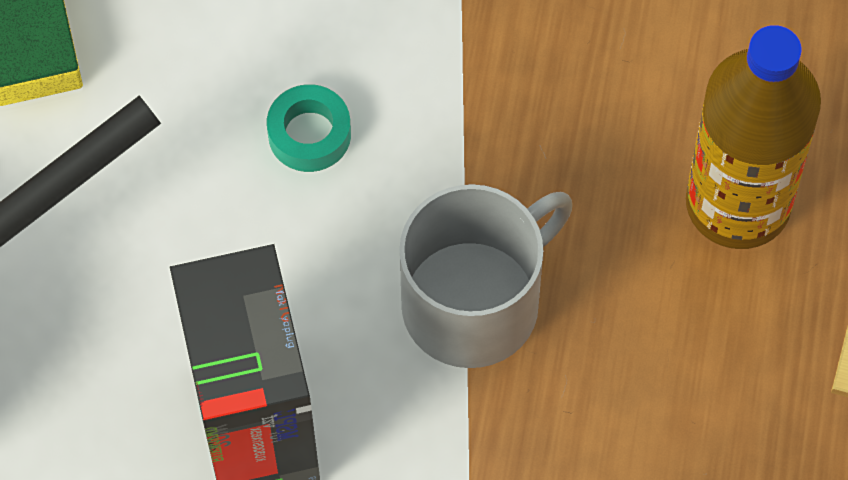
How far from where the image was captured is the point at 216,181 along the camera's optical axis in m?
1.758

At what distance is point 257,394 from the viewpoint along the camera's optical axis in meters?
1.533

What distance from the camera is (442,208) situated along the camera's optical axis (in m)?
1.676

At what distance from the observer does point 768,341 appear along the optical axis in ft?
5.612

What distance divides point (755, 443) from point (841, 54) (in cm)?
28.2

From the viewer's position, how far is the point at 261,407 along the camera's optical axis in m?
1.531

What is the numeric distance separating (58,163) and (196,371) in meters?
0.181

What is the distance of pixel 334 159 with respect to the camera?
175.6 centimetres

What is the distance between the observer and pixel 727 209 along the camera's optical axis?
5.538 feet

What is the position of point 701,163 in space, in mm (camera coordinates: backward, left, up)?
(-1671, -171, 47)

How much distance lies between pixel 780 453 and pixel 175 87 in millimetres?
462

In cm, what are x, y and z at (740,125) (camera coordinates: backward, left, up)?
(-159.8, -18.7, 6.8)

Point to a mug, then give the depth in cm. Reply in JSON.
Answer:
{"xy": [475, 272], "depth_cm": 172.6}

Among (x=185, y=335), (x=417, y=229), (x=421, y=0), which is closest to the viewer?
(x=185, y=335)

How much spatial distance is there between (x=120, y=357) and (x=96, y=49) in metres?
0.221

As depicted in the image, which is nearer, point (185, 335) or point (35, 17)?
point (185, 335)

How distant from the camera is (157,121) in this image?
1.644 m
